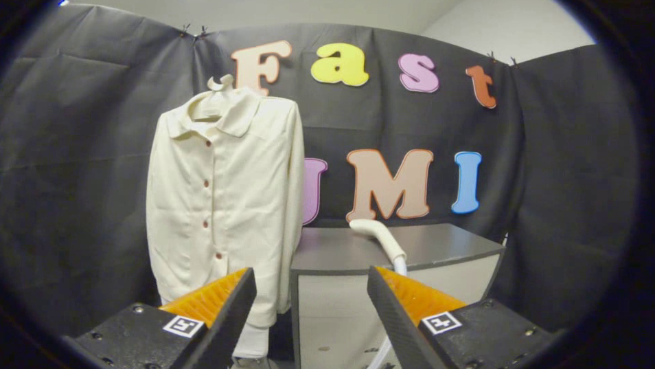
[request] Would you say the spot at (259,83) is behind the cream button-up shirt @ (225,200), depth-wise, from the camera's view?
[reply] yes
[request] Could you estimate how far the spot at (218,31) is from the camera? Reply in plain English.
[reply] The camera sees the spot at (218,31) at a depth of 771 millimetres.
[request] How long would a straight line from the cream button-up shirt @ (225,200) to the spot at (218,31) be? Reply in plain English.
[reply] The spot at (218,31) lies at a distance from the cream button-up shirt @ (225,200) of about 1021 millimetres.
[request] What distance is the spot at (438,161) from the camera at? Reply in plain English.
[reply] Looking through the camera, the spot at (438,161) is about 852 millimetres away.
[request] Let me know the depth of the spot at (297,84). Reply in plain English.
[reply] Along the camera's viewing axis, the spot at (297,84) is 809 millimetres out.
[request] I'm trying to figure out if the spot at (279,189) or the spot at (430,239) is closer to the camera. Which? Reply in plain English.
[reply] Measured from the camera, the closer of the spot at (279,189) and the spot at (430,239) is the spot at (279,189).
